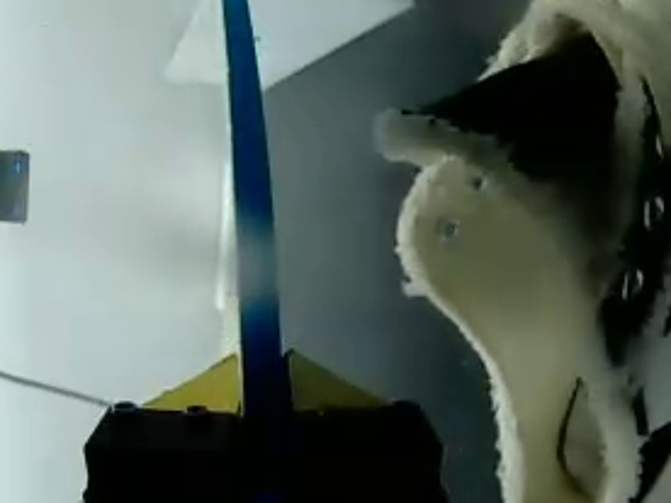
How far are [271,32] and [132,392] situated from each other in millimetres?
1373

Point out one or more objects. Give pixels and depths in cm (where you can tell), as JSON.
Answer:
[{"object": "insole", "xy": [237, 134]}, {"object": "shoe", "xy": [630, 207], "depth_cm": 10.0}]

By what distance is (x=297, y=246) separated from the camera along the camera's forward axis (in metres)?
0.55

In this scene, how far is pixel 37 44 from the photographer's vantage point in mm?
1217

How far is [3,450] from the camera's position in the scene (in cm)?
134.5

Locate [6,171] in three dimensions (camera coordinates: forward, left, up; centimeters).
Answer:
(12.8, 9.7, 2.1)

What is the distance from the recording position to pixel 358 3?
35.0 cm

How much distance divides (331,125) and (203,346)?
1.24 metres

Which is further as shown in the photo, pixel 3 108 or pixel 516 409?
pixel 3 108

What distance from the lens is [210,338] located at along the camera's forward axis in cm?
157.4

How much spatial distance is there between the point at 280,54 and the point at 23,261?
1205 millimetres

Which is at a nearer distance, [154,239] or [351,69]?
[351,69]

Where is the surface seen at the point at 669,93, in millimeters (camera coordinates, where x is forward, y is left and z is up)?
(104, -85, 35)

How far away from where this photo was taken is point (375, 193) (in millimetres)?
396

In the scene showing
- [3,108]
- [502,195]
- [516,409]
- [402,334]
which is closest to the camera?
[502,195]

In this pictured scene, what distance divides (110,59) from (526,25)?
1.46 metres

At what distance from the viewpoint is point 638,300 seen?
10.5 cm

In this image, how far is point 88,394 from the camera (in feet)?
4.73
